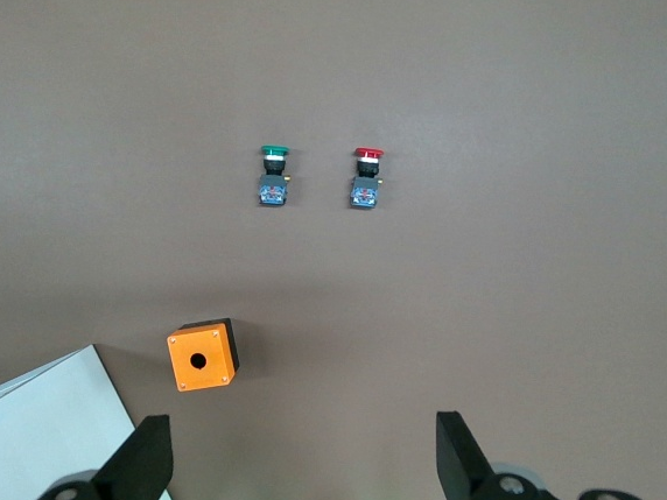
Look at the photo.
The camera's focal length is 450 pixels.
Straight-line distance, the spot at pixel 44,180 to the cabinet at 39,441: 35.5 cm.
The distance from the camera to the spot at pixel 397,177 minus the distance to the cabinet at 39,441 comes out to 13.4 cm.
Between the spot at pixel 113,321 and the spot at pixel 23,480, the lens is nearest to the spot at pixel 23,480.
The z-distance from the camera to the spot at pixel 51,297 is 65.9 cm.
The real-world distance between the spot at pixel 397,177 and the spot at pixel 23,480 is approximately 55.3 cm.
Along the camera's viewing axis, the spot at pixel 182,54 is 61.6 cm out.
